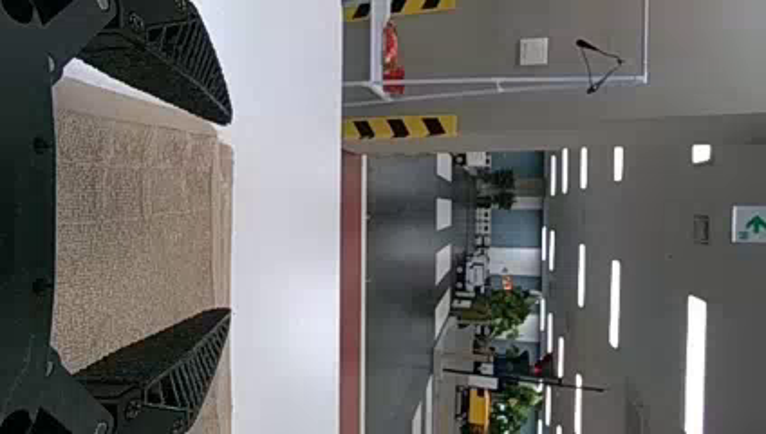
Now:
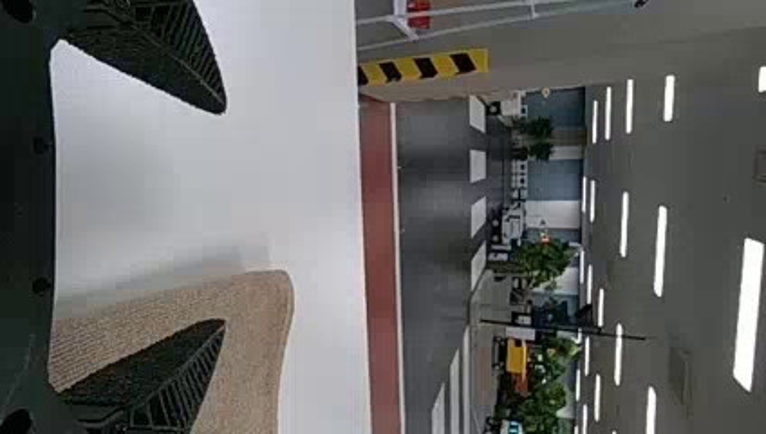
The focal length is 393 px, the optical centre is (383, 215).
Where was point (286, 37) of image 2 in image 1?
[281, 155]
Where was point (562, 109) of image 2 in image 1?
[523, 161]
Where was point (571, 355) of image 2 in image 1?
[533, 405]
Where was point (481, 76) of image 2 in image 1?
[449, 139]
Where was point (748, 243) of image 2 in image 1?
[692, 300]
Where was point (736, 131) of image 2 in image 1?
[676, 195]
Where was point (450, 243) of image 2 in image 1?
[415, 290]
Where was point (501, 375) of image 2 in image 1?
[463, 426]
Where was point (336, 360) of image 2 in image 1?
out of view
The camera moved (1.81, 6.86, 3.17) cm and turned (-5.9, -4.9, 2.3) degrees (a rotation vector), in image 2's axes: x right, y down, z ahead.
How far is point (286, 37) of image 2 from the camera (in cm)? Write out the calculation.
Match in image 1: (281, 155)
Lens distortion: small
Corrected for the turn = (281, 155) rotated by (5.9, 4.9, -2.3) degrees = (311, 118)
Disparity in y = 118 - 37 = 81 px
Pixels from centre = 118 - 215 = -97 px
Depth = (focal length * move down - pixels from centre * move ahead) / disparity = (393 * 6.86 - (-97) * 3.17) / 81 = (2695.98 - (-307.49)) / 81 = 3003.47 / 81 = 37.1 cm
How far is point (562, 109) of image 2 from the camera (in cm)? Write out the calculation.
Match in image 1: (523, 161)
Lens distortion: small
Corrected for the turn = (523, 161) rotated by (5.9, 4.9, -2.3) degrees = (562, 110)
Disparity in y = 110 - 109 = 1 px, too small to triangulate
Estimated depth ≈ 1091.6 cm
